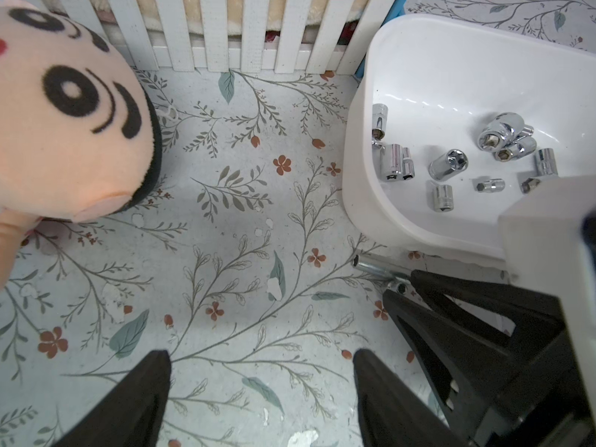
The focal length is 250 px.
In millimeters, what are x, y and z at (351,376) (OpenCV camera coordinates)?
(36, 101, 184)

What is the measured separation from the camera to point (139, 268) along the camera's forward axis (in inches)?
6.67

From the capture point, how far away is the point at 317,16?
19.1 centimetres

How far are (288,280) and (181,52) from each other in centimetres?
19.7

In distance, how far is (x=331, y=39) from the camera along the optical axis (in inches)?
8.27

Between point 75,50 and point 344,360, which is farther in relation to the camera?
point 344,360

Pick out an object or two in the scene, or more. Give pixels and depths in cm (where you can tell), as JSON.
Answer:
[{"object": "plush doll", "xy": [23, 116], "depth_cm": 8.8}, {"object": "small screw", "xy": [401, 288]}]

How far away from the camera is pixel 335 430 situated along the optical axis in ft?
0.569

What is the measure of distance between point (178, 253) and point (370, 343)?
0.154 meters

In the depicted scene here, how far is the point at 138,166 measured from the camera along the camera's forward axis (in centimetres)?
12.6

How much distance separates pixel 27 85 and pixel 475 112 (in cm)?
32.4

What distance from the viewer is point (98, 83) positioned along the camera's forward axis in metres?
0.111

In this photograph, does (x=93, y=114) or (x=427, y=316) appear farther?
(x=427, y=316)

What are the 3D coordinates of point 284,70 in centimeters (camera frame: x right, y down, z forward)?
(-1.4, -13.2, 23.0)

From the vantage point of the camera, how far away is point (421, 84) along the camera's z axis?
0.235m

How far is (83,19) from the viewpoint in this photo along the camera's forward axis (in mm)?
163

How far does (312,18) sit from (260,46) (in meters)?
0.045
